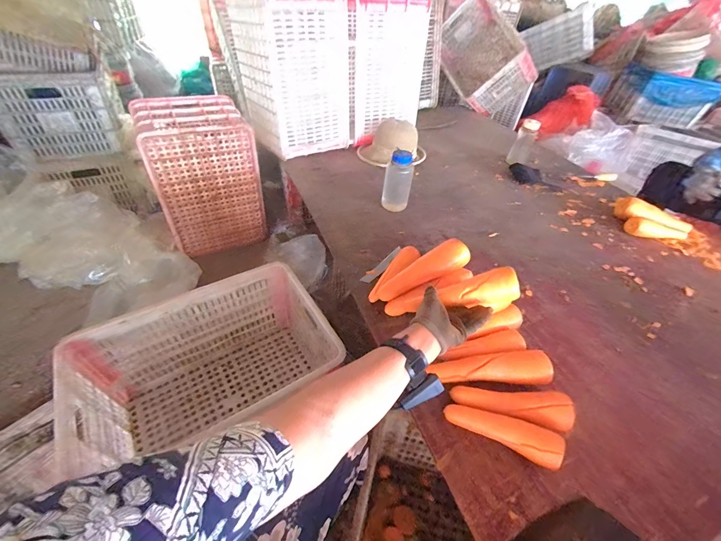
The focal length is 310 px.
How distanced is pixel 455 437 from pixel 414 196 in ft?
2.356

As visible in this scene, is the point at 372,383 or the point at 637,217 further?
the point at 637,217

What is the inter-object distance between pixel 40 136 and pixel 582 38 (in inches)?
113.40

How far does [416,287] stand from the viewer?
0.680 metres

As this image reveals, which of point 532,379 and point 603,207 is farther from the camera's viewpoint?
point 603,207

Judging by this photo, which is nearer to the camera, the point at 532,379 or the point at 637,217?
the point at 532,379

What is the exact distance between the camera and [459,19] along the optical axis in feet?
5.604

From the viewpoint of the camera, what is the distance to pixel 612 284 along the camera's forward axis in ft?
2.614

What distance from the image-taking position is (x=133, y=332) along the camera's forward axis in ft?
2.407

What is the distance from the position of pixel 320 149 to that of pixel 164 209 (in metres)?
0.598

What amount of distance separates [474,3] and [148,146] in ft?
5.850

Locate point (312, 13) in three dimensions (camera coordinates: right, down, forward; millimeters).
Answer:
(-148, -788, 965)

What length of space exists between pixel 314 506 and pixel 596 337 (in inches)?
25.58

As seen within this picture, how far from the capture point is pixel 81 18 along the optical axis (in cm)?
100.9

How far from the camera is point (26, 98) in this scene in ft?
3.261

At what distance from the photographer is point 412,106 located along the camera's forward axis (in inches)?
50.95

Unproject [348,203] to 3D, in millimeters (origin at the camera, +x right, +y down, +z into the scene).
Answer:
(-38, -207, 971)

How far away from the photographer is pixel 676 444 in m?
0.534

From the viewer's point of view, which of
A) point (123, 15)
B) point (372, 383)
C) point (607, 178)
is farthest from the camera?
point (123, 15)

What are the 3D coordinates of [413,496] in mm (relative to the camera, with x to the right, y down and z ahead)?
(122, 520, 723)

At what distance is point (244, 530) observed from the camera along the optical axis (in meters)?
0.243

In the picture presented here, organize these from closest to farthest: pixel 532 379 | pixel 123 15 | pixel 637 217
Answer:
pixel 532 379
pixel 637 217
pixel 123 15

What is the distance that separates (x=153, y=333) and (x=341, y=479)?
2.035ft
